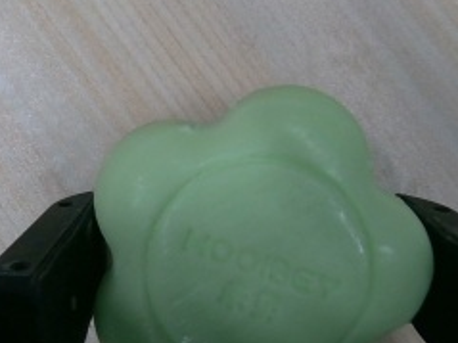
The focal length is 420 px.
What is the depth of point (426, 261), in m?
0.067
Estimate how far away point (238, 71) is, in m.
0.103
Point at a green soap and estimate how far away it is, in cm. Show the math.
Position in the image: (271, 269)
Edges: (112, 251), (430, 251)
Size in the image = 430 − 112 = 318 px
Actual size ≈ 5.1 cm
Distance from the camera = focal length × actual size ÷ size in the image = 420 × 5.1 ÷ 318 = 6.7 cm
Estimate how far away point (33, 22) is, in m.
0.102
